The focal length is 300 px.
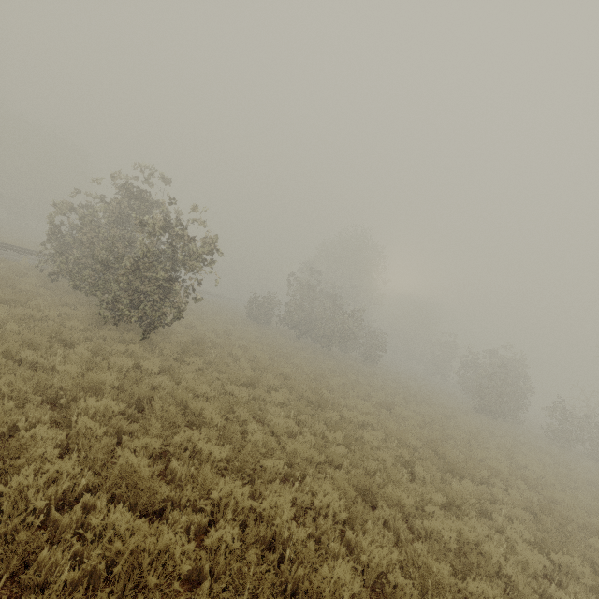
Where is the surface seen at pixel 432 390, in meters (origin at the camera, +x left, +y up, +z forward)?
(-13.59, -9.30, 30.52)

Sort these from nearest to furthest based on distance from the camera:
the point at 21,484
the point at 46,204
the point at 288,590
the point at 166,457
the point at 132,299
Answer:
the point at 21,484 → the point at 288,590 → the point at 166,457 → the point at 132,299 → the point at 46,204

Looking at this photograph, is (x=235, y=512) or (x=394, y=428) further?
(x=394, y=428)

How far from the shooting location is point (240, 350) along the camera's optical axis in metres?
14.9

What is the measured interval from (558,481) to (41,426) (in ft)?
62.3

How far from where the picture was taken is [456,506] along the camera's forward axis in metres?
7.60

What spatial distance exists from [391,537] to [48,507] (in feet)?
18.4

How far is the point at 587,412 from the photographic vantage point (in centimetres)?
2412

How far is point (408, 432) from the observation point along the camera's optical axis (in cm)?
1186

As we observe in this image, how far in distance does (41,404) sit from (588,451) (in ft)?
113

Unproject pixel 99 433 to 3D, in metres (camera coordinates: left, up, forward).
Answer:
(3.38, -2.27, 5.07)

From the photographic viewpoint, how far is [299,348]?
25953 millimetres

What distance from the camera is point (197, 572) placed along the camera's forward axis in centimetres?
375

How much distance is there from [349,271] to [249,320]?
17.6 meters

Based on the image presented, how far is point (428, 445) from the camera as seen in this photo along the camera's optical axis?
37.2ft

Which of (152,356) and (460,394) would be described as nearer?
(152,356)

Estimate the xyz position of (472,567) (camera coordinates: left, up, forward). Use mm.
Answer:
(-3149, -4889, 5461)

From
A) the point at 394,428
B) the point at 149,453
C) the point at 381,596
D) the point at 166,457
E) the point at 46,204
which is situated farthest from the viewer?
the point at 46,204

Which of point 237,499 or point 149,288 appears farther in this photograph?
point 149,288

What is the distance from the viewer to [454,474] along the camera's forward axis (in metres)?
9.56

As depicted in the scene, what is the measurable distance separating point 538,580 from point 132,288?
43.7ft

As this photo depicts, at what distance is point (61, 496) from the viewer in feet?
13.0
